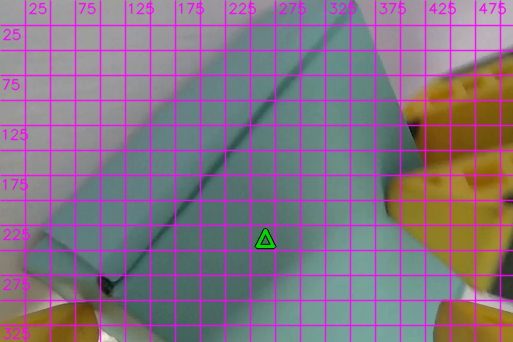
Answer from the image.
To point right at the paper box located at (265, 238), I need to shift 0 centimetres right and 2 centimetres up.
